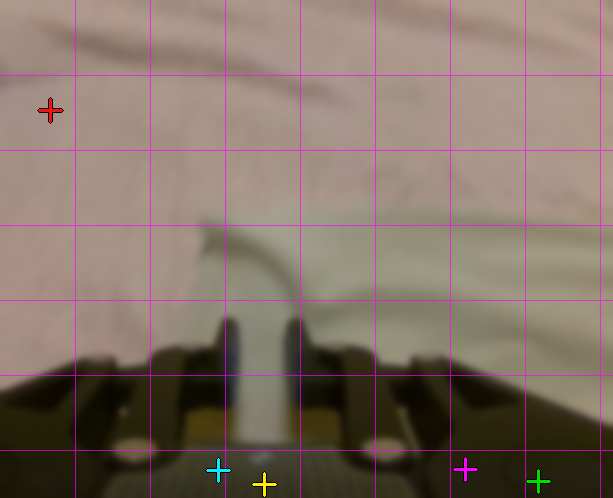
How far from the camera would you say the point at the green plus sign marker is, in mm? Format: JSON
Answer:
{"value_mm": 51}
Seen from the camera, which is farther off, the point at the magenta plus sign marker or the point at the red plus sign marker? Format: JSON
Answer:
{"value": "point at the red plus sign marker"}
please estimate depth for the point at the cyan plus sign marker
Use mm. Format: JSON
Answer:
{"value_mm": 58}
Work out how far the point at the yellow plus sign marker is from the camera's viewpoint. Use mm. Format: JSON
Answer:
{"value_mm": 56}
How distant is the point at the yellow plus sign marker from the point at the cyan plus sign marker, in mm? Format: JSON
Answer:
{"value_mm": 8}
